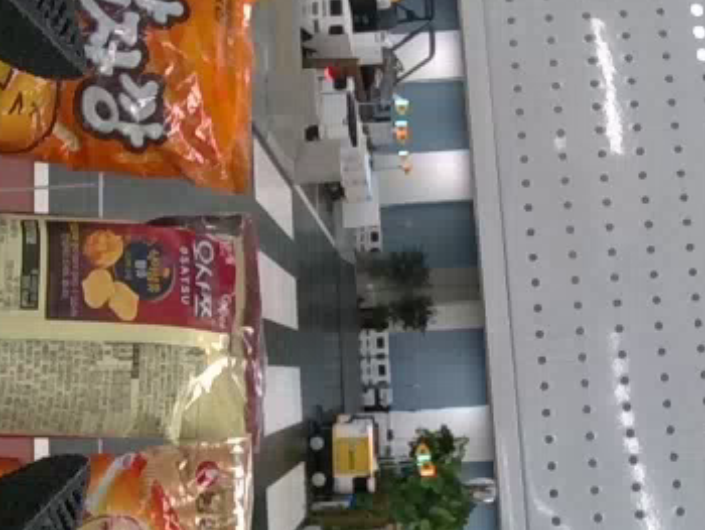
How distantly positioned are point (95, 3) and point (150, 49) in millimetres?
40

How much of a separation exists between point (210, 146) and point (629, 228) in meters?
0.270

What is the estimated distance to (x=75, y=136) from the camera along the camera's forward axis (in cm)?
48.7

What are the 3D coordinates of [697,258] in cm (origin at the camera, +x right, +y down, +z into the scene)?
(21.6, -0.4, 48.5)

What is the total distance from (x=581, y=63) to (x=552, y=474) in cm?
26.3

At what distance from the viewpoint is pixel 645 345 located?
0.479 meters

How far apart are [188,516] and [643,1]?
0.429m

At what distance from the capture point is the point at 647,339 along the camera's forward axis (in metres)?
0.479

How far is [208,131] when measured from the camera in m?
0.511

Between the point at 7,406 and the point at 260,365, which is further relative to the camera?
the point at 260,365

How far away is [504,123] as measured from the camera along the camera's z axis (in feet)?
1.663

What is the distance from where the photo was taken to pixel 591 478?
1.533 ft

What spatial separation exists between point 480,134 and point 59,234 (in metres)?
0.259

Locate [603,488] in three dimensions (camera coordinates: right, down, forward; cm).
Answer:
(15.0, 13.4, 46.6)

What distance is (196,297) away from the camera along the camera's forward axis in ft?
1.606

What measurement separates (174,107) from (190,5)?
6.9 centimetres

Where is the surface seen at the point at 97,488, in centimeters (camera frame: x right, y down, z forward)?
(-13.6, 12.1, 43.4)

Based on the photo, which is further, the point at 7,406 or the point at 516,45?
the point at 516,45

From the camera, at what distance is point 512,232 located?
495 mm

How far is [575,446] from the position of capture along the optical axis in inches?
18.53
